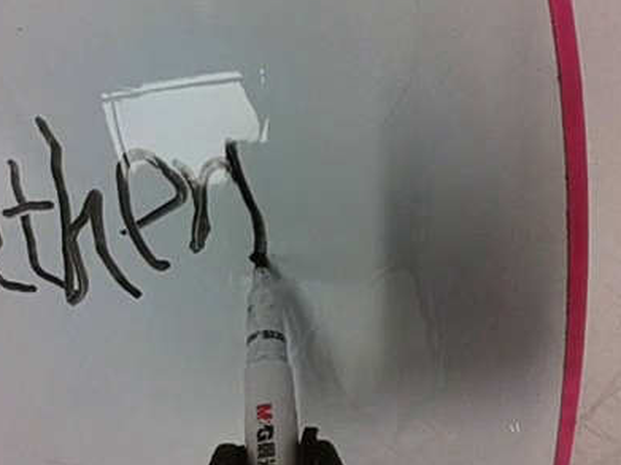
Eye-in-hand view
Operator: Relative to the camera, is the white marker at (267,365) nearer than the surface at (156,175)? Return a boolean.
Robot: true
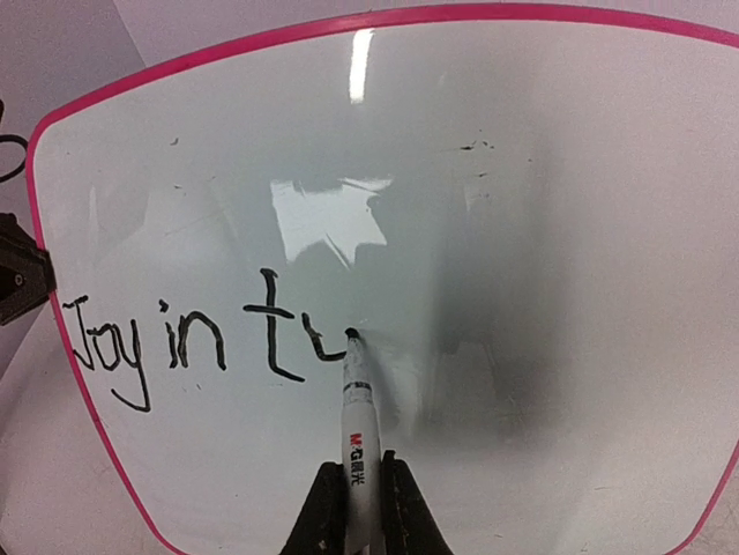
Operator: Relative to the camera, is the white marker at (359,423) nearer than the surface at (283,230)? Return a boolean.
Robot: true
